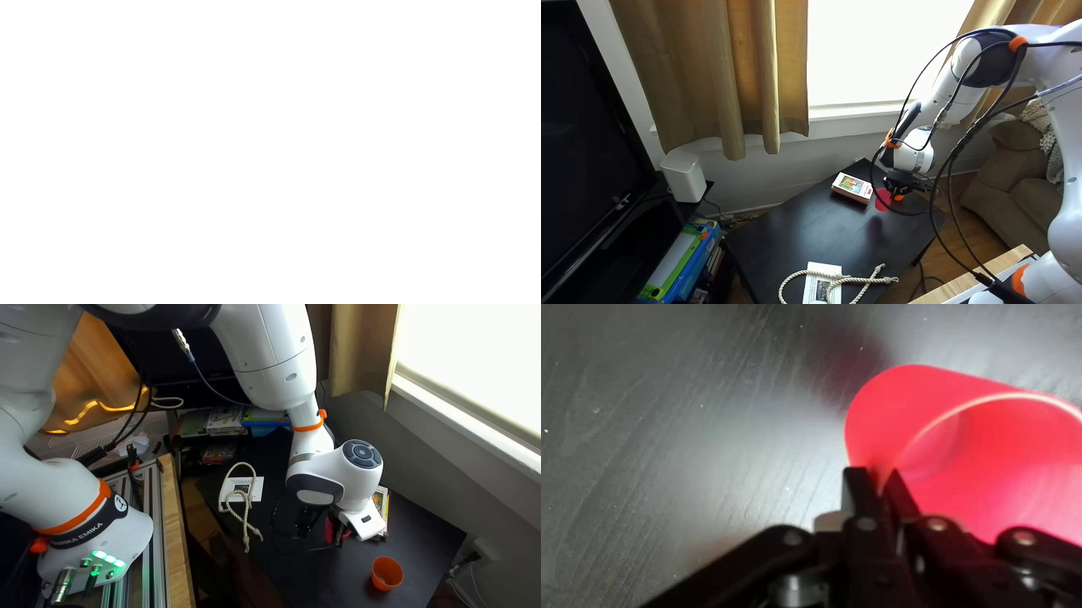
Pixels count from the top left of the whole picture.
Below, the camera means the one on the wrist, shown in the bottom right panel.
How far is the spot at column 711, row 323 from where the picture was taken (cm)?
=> 26.8 cm
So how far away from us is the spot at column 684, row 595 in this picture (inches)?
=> 3.9 in
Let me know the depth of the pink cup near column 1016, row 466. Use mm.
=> 202 mm
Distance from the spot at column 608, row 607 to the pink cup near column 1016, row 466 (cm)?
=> 24.2 cm
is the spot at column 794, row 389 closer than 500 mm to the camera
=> Yes
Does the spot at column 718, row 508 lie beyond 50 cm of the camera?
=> No
